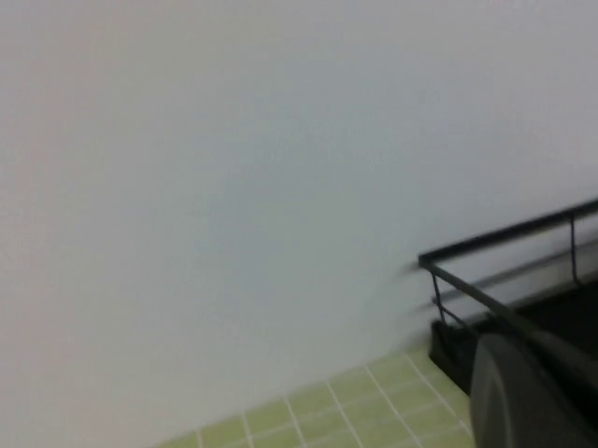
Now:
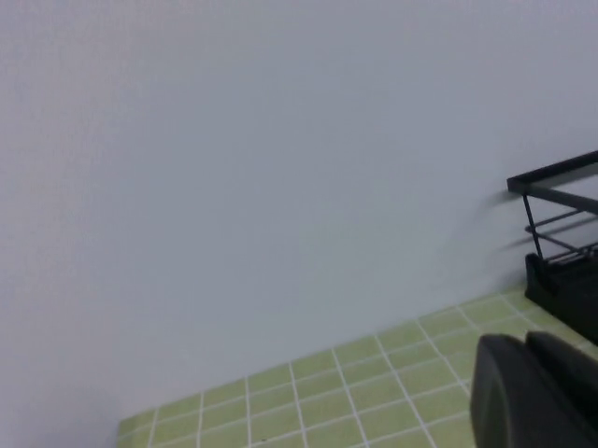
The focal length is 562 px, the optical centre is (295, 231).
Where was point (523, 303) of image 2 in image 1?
[427, 366]
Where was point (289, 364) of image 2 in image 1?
[196, 431]
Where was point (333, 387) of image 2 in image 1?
out of view
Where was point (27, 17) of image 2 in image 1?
out of view
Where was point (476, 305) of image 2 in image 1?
[383, 366]
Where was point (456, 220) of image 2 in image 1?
[368, 287]
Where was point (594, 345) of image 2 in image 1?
hidden
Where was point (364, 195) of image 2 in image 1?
[281, 266]
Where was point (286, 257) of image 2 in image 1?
[200, 327]
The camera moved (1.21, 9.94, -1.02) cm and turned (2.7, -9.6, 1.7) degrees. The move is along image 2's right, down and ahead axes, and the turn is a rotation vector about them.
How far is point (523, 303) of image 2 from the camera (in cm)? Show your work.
Match in image 1: (427, 366)
Lens distortion: small
Corrected for the turn = (427, 366) rotated by (-2.7, 9.6, -1.7) degrees = (539, 397)
Disparity in y = 397 - 303 = 94 px
Pixels from centre = 397 - 231 = 166 px
Depth = (focal length × move down - pixels from centre × move ahead) / disparity = (562 × 9.94 - 166 × (-1.02)) / 94 = (5586.28 - (-169.32)) / 94 = 5755.6 / 94 = 61.2 cm
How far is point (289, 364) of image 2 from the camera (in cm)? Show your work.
Match in image 1: (196, 431)
Lens distortion: small
Corrected for the turn = (196, 431) rotated by (-2.7, 9.6, -1.7) degrees = (297, 460)
Disparity in y = 460 - 364 = 96 px
Pixels from centre = 460 - 231 = 229 px
Depth = (focal length × move down - pixels from centre × move ahead) / disparity = (562 × 9.94 - 229 × (-1.02)) / 96 = (5586.28 - (-233.58)) / 96 = 5819.86 / 96 = 60.6 cm
